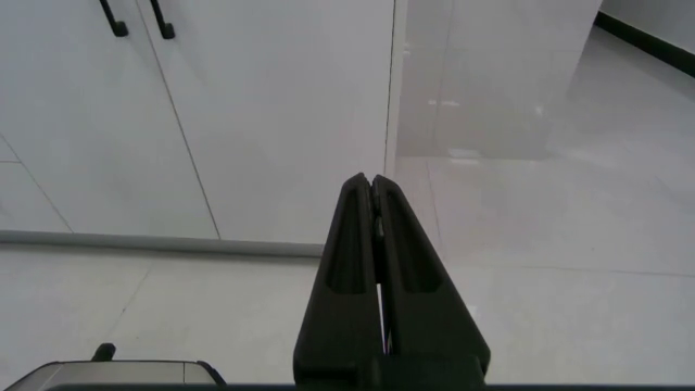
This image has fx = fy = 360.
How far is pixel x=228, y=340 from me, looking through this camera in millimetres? ~764 mm
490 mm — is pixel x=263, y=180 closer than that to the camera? no
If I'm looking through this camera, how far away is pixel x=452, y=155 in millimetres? ~1272 mm
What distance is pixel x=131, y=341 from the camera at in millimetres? ~772 mm
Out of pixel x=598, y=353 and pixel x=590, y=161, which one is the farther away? pixel x=590, y=161
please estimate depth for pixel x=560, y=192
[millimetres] ~1074 mm
